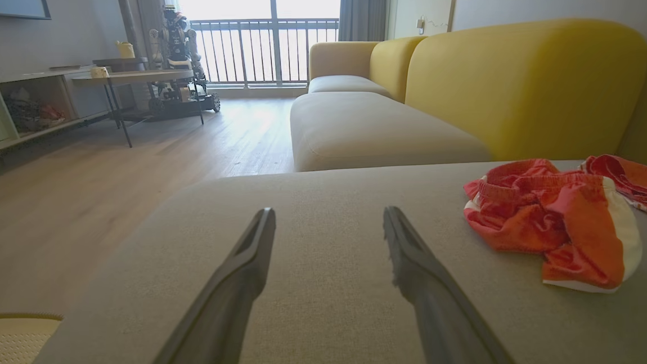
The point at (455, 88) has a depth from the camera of 109.9 cm.
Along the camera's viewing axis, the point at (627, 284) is 25.9 cm out.
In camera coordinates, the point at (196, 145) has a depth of 198.9 cm.
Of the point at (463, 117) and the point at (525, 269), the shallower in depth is the point at (525, 269).
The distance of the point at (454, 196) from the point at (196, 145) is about 194.7 cm.
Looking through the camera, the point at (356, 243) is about 32.5 cm away.
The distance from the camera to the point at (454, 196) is 41.6 cm.
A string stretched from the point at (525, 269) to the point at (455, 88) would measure 99.6 cm.
